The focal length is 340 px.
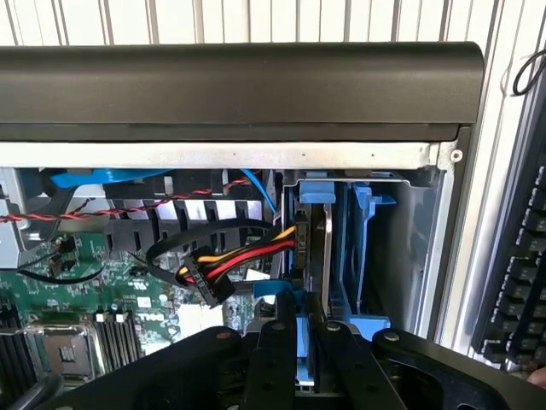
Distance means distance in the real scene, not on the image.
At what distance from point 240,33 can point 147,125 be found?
0.19 m

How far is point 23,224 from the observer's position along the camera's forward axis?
16.2 centimetres

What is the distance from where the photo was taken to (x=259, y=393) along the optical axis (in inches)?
2.82

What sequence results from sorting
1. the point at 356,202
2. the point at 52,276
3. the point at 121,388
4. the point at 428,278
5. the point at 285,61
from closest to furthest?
the point at 121,388, the point at 285,61, the point at 428,278, the point at 356,202, the point at 52,276

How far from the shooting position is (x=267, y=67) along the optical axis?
5.07 inches

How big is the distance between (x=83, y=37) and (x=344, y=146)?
27.6cm

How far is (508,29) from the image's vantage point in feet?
0.89

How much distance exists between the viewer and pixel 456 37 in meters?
0.28

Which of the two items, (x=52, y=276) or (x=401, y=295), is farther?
(x=52, y=276)

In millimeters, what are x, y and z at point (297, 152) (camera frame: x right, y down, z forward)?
(10, -23, 139)

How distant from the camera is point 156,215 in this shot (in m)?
0.23

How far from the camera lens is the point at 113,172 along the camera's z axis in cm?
15.2

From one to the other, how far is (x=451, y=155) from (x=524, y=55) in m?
0.22

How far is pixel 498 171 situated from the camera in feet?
1.02

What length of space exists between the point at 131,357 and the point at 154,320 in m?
0.06

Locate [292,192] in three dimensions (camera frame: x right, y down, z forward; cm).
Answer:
(1.0, -0.8, 17.0)

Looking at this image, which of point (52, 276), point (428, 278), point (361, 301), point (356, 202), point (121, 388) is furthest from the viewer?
point (52, 276)

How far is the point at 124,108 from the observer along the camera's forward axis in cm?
13.5

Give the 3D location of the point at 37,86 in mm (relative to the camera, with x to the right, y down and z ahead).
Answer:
(-95, -49, 134)

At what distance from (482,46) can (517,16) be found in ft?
0.10

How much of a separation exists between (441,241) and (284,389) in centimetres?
10.8

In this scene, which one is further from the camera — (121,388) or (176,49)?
(176,49)

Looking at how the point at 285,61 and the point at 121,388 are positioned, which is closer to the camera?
the point at 121,388
